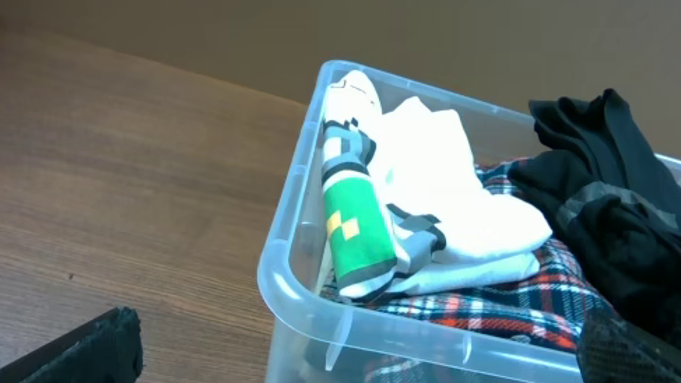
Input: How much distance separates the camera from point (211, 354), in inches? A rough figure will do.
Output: 11 inches
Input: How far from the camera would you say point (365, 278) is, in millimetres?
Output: 218 millimetres
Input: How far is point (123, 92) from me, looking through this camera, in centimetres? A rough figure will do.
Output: 52 centimetres
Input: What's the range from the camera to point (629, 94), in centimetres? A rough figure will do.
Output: 57 centimetres
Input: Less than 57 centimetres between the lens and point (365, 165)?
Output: Yep
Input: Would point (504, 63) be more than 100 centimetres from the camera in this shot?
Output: Nope
